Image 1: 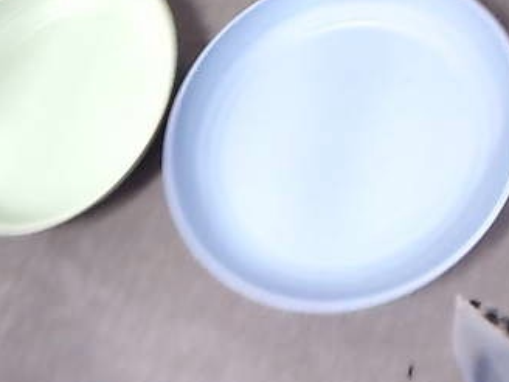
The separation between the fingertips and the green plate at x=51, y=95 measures 0.407 metres.
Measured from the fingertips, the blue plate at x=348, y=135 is 0.289 metres away.
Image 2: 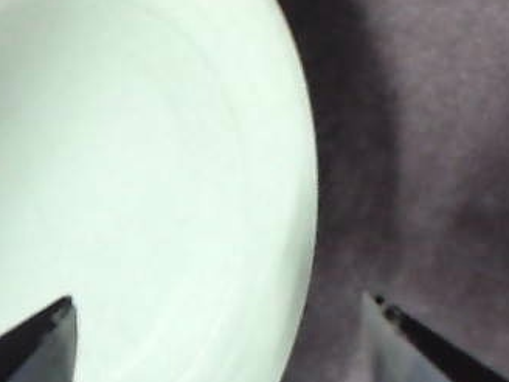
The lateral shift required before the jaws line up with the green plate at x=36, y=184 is 0.063 metres to the left.
